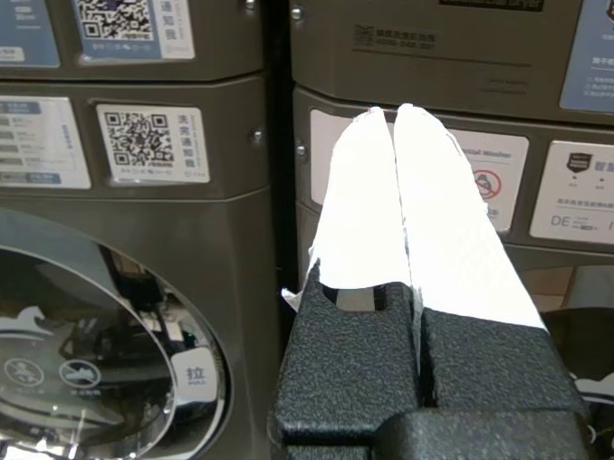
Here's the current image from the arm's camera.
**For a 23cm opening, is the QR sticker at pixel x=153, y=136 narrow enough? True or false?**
True

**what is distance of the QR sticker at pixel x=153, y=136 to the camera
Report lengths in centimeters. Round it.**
57cm

